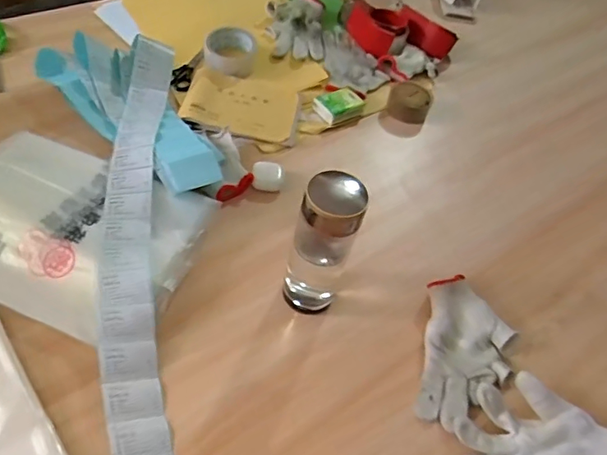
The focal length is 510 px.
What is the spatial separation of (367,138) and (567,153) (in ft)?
1.916

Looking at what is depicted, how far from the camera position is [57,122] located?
2.441 feet

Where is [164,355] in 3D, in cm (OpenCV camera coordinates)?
(-15.3, 14.1, 55.0)

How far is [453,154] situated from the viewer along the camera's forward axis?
2.660 ft

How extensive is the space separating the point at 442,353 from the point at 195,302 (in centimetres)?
29.4

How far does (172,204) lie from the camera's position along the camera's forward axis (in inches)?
25.50

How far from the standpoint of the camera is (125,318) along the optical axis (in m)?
0.547

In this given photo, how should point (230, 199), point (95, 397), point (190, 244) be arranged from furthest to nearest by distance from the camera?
point (230, 199), point (190, 244), point (95, 397)

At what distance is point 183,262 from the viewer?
608 mm

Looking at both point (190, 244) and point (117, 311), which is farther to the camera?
point (190, 244)

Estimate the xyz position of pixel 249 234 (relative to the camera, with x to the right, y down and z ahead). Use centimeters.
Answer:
(-7.1, 0.9, 65.7)

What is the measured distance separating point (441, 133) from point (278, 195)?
32.0 cm

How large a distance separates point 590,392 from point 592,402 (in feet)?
0.035

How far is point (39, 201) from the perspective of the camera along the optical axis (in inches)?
24.18

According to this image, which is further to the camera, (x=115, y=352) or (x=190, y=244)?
(x=190, y=244)

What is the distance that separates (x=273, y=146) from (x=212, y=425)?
43.0cm

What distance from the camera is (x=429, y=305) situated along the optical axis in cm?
64.6

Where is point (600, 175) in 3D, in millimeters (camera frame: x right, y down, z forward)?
(600, -106, 1057)

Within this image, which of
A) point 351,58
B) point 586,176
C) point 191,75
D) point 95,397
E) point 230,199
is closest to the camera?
point 95,397

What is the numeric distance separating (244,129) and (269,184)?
0.119 meters

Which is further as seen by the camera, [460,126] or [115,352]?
[460,126]

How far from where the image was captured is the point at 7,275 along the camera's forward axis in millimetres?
569

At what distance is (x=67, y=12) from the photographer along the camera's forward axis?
93.7 centimetres
